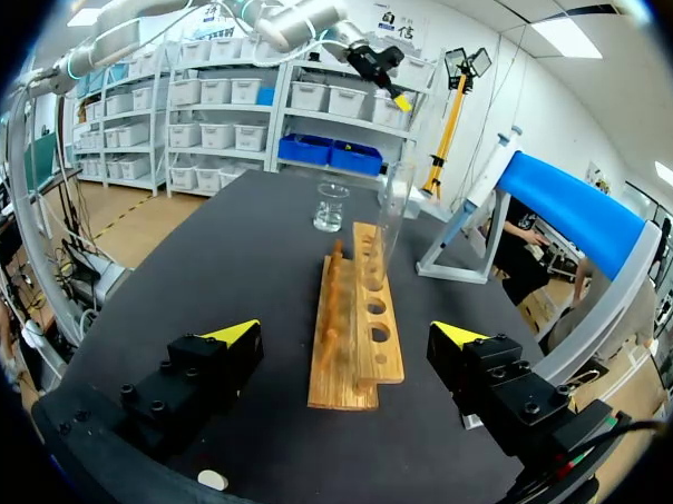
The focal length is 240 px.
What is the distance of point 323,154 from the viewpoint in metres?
1.72

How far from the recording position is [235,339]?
0.09m

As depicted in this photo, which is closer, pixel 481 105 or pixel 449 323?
pixel 449 323

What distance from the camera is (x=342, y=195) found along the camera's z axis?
0.45 meters

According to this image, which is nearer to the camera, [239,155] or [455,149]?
[239,155]

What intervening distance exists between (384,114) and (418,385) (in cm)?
182.6

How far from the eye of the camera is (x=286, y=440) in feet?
0.53

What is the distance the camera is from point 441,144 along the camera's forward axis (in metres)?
1.60

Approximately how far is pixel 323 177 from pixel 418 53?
1.64 meters

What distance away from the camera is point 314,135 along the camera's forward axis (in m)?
2.17

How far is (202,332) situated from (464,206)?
39.8 centimetres

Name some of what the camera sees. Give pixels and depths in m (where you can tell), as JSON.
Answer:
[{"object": "tube", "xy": [396, 211], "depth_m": 0.188}, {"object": "rack", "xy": [353, 334]}]

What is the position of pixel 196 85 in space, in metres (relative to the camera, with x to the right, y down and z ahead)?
(-1.252, -1.435, 1.392)

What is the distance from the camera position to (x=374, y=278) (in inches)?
9.22

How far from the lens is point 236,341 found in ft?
0.28

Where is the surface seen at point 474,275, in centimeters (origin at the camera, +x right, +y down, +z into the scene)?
(27.9, 5.0, 42.0)

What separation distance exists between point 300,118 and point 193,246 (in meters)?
2.16

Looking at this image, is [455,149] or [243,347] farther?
[455,149]
